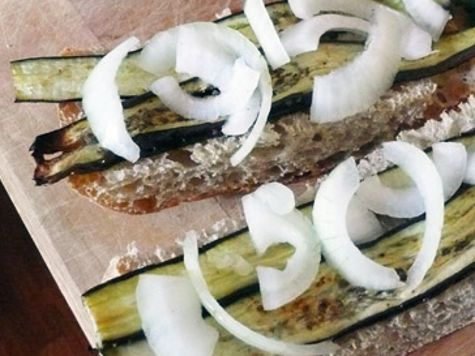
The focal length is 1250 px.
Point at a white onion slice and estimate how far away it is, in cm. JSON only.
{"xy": [236, 324], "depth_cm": 40.9}
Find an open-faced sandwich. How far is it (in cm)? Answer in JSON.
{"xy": [359, 222], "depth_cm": 43.3}
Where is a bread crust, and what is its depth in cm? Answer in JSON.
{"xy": [373, 343], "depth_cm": 43.2}
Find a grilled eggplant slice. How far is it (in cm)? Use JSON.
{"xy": [330, 292], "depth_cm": 42.3}
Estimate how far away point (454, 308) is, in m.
0.441
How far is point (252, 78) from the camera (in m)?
0.461
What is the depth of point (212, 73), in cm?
47.1
